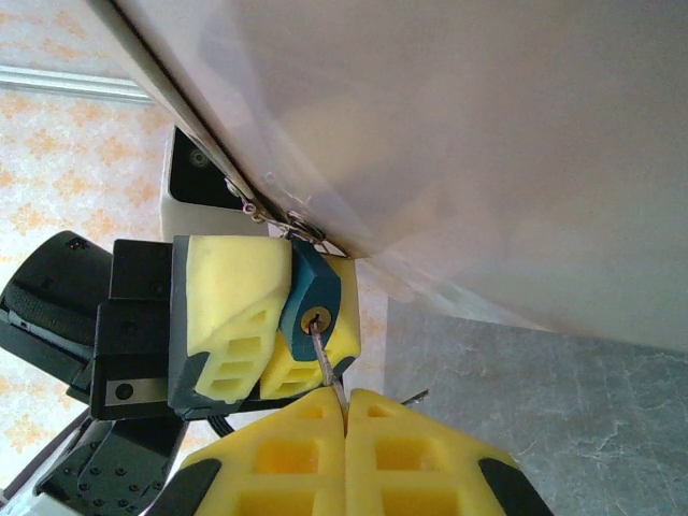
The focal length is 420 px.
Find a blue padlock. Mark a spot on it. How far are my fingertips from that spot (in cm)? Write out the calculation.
Where the fingertips would meet: pixel (350, 412), depth ≈ 9.3 cm
Blue padlock: pixel (314, 300), depth ≈ 10.2 cm
Forward = object depth − fingertip depth = 10.2 − 9.3 = 0.9 cm
Right of the fingertips ≈ -0.9 cm
Down from the fingertips ≈ -2.4 cm
Straight-line distance = √(forward² + right² + down²) = √(0.9² + (-0.9)² + (-2.4)²) = 2.7 cm
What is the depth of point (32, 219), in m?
0.74
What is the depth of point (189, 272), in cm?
11.4
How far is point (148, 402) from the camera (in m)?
0.16
